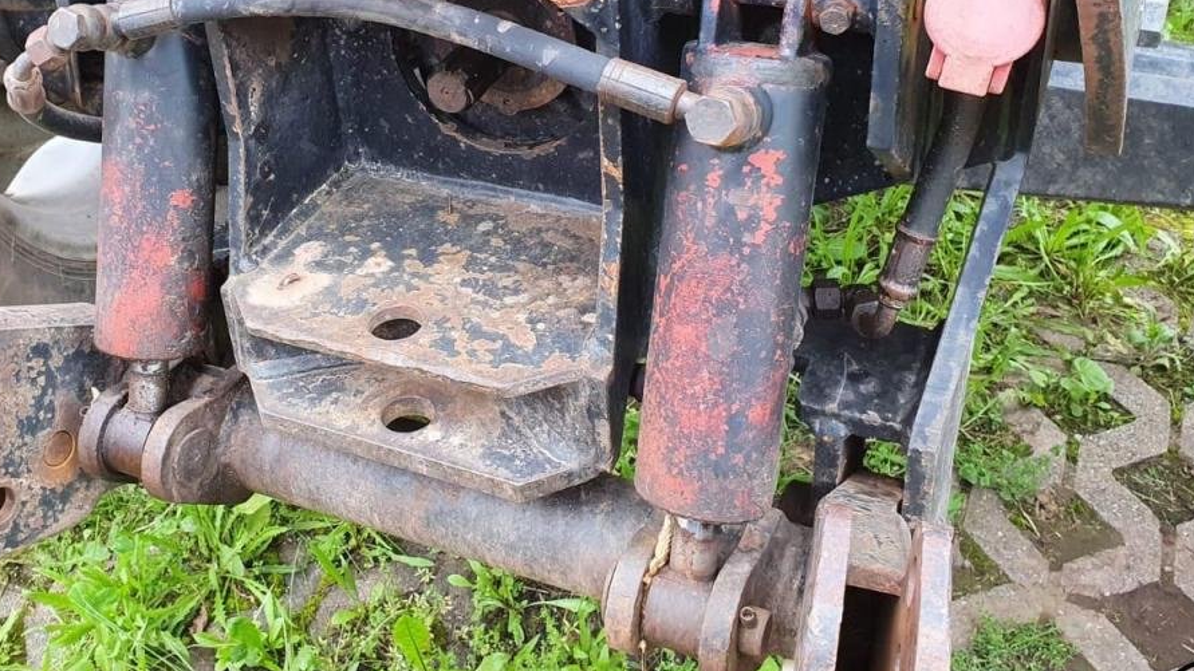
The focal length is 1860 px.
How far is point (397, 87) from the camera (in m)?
1.436
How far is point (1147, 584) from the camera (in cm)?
161.4
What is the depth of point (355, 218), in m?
1.405
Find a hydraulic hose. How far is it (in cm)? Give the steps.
Pixel: (390, 12)
Edge pixels: (50, 23), (693, 95)
Span in the image = √((693 − 50)² + (95 − 23)²) = 647 px
Actual span ≈ 40.2 cm
Distance = focal length × actual span / span in the image = 1860 × 40.2 / 647 = 115.6 cm
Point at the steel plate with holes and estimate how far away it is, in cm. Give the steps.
Pixel: (433, 280)
Edge pixels: (233, 276), (594, 293)
Span in the image = √((594 − 233)² + (293 − 276)²) = 361 px
Actual span ≈ 25.4 cm
Distance = focal length × actual span / span in the image = 1860 × 25.4 / 361 = 130.9 cm
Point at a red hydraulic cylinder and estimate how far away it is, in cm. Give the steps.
Pixel: (729, 292)
Edge pixels: (696, 518), (767, 48)
Span in the image = √((767 − 696)² + (518 − 48)²) = 475 px
Actual span ≈ 28.9 cm
Distance = focal length × actual span / span in the image = 1860 × 28.9 / 475 = 113.2 cm
